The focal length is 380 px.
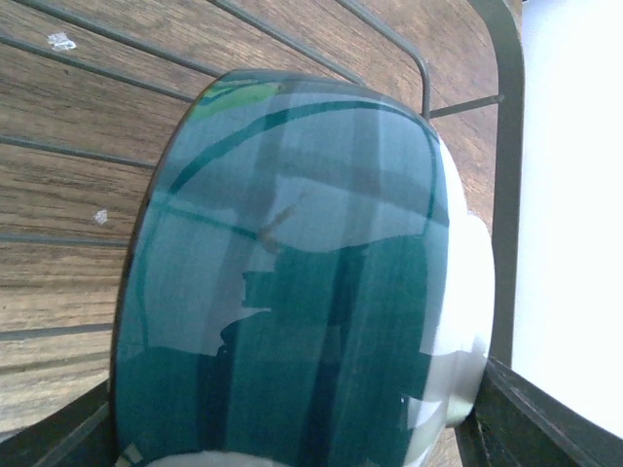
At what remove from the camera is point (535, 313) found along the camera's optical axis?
488mm

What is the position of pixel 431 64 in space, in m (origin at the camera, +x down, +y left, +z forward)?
(-0.146, -0.105, 0.326)

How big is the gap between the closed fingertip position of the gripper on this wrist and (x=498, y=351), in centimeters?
8.8

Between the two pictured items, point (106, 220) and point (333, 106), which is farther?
point (106, 220)

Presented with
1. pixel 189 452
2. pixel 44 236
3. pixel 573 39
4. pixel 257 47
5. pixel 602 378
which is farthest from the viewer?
pixel 573 39

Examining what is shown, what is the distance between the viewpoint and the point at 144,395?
5.9 cm

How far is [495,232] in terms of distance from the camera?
0.497ft

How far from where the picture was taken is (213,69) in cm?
18.3

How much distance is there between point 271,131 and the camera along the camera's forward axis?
64mm

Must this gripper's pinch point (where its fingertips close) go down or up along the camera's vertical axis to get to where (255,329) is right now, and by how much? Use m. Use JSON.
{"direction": "up", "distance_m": 0.020}

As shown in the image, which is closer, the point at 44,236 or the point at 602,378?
the point at 44,236

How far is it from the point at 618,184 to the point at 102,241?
53.4 centimetres

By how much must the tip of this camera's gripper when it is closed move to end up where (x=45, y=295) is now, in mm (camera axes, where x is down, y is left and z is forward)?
(-12, 98, 43)

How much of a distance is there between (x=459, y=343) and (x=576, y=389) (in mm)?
514

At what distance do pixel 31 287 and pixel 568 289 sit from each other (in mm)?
537

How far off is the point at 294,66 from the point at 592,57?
0.460 meters

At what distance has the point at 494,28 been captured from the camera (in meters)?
0.146

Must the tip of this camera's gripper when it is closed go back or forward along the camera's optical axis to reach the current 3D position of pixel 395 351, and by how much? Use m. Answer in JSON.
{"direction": "back", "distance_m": 0.036}

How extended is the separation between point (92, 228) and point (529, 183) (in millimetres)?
528

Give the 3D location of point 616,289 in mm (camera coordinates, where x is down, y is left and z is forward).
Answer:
(65, -354, 433)

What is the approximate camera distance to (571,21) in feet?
1.610

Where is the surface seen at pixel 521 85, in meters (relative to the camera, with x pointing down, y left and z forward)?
(-0.059, -0.084, 0.150)

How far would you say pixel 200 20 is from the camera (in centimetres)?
17.8

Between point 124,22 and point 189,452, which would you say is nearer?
point 189,452

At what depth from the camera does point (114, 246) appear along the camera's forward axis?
0.154 meters

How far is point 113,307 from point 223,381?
0.118m

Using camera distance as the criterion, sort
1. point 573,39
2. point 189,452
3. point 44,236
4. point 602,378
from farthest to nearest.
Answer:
point 573,39 > point 602,378 > point 44,236 > point 189,452
